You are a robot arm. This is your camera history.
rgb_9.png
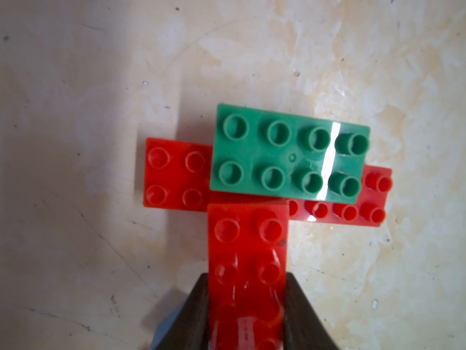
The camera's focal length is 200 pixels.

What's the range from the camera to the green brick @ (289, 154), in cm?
7.8 cm
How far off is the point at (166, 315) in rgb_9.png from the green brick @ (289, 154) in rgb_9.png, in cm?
12.6 cm
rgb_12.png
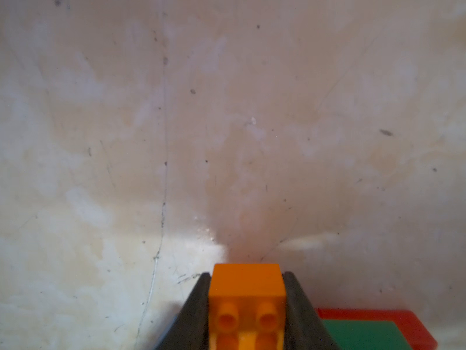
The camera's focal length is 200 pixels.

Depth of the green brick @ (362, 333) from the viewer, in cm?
9.7 cm
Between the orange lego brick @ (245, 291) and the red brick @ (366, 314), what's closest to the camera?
the orange lego brick
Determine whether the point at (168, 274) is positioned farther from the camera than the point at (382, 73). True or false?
true
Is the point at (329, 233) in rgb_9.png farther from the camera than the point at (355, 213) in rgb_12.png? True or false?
true
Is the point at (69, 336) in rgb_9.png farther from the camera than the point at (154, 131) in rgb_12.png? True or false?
true
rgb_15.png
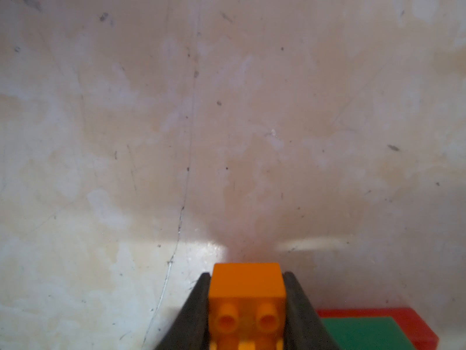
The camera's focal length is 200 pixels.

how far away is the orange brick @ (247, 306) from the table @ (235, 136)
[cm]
6.9 cm
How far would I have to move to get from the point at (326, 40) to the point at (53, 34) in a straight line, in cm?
12.1 cm
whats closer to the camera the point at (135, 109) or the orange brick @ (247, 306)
the orange brick @ (247, 306)
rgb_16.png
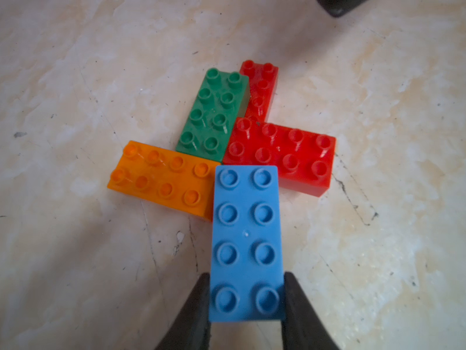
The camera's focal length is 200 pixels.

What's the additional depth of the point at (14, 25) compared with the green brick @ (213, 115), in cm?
12.5 cm
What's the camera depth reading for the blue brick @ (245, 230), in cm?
8.7 cm
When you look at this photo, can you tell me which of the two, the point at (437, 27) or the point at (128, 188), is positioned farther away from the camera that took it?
the point at (437, 27)
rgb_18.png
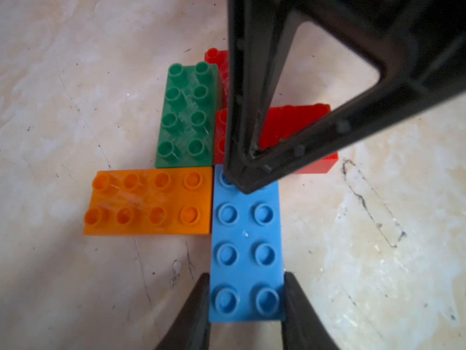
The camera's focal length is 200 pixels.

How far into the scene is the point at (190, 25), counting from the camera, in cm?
18.9 cm
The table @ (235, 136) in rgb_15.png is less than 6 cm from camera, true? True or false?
false
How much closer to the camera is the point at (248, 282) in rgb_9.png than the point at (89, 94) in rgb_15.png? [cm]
2.1 cm
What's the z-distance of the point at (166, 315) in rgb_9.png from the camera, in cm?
13.2 cm
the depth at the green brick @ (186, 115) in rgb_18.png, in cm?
11.1 cm
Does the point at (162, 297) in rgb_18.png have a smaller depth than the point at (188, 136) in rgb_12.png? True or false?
false
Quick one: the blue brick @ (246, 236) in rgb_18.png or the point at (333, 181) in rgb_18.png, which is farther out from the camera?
the point at (333, 181) in rgb_18.png
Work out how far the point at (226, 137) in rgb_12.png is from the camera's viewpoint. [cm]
9.4 cm
